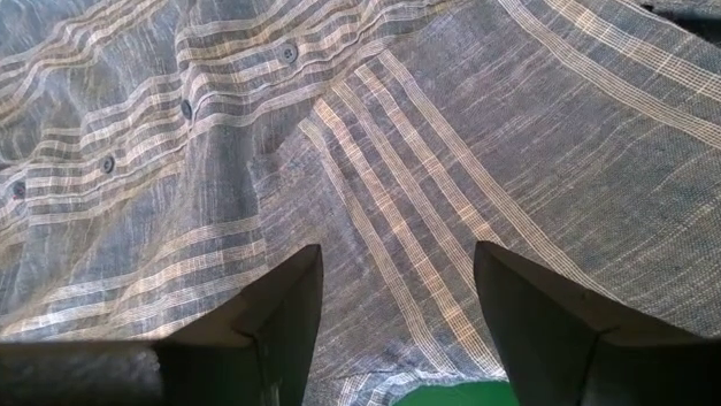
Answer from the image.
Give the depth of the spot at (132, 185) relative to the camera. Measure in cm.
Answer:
27.7 centimetres
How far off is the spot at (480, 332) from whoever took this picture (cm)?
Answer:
15.0 centimetres
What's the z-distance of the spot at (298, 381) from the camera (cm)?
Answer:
8.4 centimetres
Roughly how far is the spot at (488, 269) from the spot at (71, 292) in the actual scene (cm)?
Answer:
29.4 centimetres
